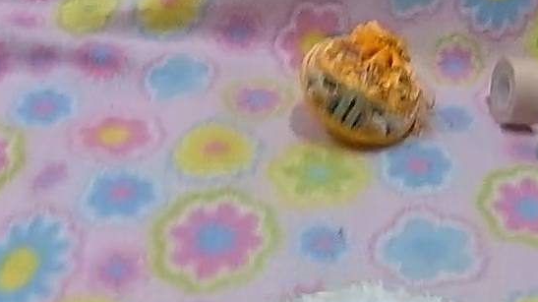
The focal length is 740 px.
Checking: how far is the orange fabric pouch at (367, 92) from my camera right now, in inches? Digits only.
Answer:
17.5
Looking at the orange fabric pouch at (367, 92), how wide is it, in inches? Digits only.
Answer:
2.9
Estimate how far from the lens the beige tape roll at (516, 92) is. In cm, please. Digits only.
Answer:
47.7
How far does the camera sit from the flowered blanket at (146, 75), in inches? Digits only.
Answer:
19.8
